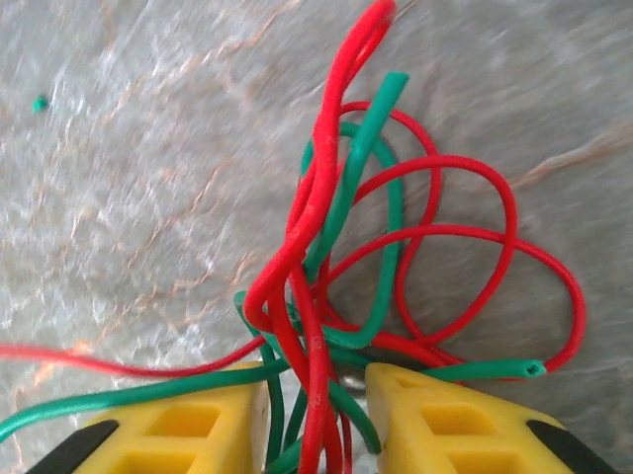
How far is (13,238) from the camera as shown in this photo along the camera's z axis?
16.0 centimetres

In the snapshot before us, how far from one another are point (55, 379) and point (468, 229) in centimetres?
17.9

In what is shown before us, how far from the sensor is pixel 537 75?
6.9 cm

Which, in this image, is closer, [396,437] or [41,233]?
[396,437]

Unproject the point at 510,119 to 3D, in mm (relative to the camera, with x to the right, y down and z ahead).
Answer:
(35, -21, 72)

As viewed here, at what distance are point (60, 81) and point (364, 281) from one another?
0.123m

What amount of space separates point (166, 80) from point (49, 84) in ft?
0.185

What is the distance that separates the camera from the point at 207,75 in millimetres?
101

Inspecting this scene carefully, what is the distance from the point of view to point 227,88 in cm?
9.9

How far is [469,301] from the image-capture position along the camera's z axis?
0.264ft

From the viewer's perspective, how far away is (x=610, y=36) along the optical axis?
0.063 m

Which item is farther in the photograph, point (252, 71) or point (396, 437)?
point (252, 71)

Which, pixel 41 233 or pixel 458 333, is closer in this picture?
pixel 458 333

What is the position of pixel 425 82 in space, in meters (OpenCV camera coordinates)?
(0.021, -0.030, 0.077)

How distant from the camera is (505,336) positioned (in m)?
0.078

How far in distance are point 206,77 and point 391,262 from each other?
6.8cm

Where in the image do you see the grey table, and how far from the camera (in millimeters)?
(119, 178), 124 millimeters

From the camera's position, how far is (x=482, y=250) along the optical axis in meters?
0.078
